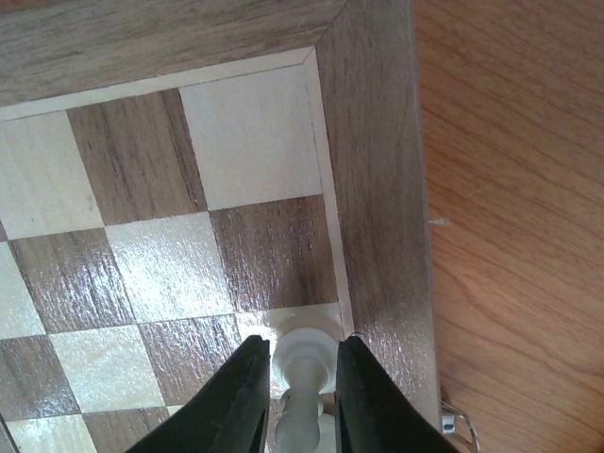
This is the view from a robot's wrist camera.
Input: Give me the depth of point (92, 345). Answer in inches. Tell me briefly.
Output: In camera coordinates, point (92, 345) has a depth of 4.4 inches.
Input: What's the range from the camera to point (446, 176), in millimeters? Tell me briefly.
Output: From the viewpoint of this photo, point (446, 176) is 113 millimeters away.
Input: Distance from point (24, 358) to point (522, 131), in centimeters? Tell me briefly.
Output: In the real scene, point (522, 131) and point (24, 358) are separated by 16.7 centimeters, point to point.
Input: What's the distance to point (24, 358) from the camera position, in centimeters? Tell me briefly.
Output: Measured from the camera, point (24, 358) is 11.5 centimeters away.
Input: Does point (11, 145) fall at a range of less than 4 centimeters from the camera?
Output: No
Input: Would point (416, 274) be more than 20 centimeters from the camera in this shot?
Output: No
